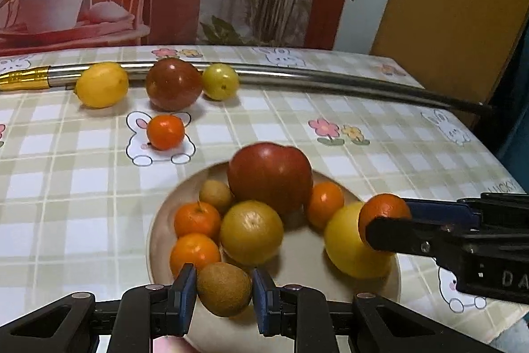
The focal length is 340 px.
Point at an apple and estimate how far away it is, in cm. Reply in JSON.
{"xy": [272, 174], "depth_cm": 24.8}
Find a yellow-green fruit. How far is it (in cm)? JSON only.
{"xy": [346, 250], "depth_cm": 22.7}
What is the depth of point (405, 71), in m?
0.649
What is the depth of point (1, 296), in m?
0.200
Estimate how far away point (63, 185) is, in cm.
28.4
